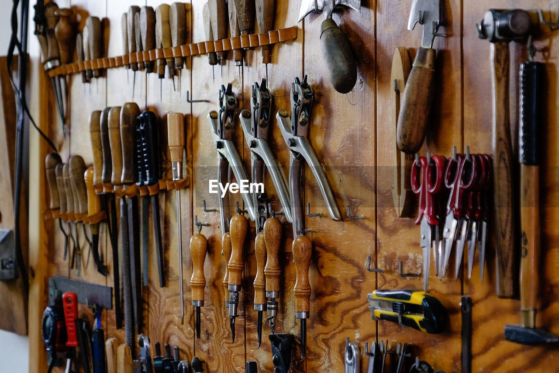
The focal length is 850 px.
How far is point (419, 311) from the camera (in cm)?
111.4
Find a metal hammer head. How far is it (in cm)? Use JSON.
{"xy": [507, 25], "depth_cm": 101.4}
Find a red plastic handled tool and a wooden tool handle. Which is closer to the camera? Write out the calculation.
Red plastic handled tool: at (70, 317), depth ≈ 156.4 cm
Wooden tool handle: at (502, 174), depth ≈ 104.0 cm
Depths: 104.0 < 156.4
Answer: wooden tool handle
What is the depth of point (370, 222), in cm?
119.4
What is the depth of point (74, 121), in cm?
162.3
